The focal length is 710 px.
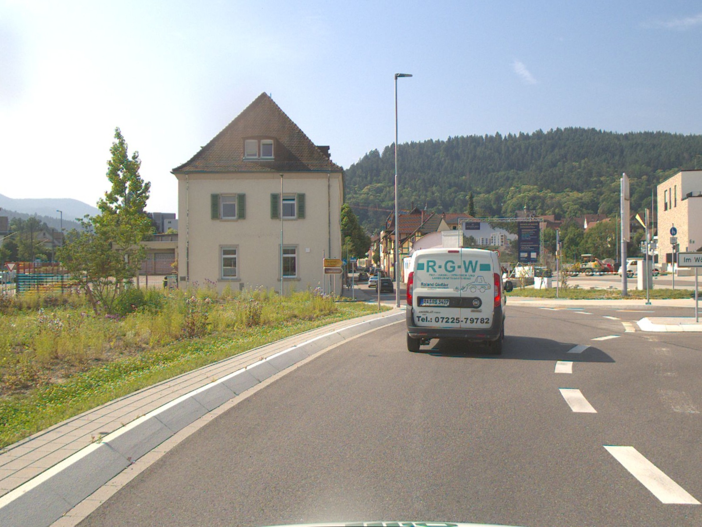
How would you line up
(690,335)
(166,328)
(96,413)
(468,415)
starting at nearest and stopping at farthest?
(96,413) → (468,415) → (166,328) → (690,335)

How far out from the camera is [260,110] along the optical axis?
5336 centimetres

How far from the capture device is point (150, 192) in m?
26.0

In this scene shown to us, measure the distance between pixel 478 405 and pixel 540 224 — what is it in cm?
4939

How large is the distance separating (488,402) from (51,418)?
15.4ft

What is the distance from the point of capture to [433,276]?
487 inches

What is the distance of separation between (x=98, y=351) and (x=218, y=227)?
128ft

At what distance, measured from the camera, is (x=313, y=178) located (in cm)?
5020

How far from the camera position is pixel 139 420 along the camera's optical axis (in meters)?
6.30

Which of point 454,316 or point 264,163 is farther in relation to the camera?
point 264,163

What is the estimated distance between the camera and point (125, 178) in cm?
2507

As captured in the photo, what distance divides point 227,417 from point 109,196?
19.4m

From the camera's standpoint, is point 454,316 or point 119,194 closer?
point 454,316

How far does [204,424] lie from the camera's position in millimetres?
6786

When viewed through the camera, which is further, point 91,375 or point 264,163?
point 264,163

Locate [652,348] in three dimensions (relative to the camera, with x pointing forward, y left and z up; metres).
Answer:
(13.94, -5.97, -1.60)

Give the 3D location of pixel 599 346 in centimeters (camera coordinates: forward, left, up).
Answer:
(1427, -504, -160)

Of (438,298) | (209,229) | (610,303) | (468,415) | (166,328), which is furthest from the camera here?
(209,229)

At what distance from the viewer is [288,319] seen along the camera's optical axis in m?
20.3

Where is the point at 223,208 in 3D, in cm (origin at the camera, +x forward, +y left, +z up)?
(5045, 907, 371)

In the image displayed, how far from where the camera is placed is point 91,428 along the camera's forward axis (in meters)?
5.97

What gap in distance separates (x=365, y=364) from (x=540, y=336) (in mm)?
6642

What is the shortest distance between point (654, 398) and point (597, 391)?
0.70 metres
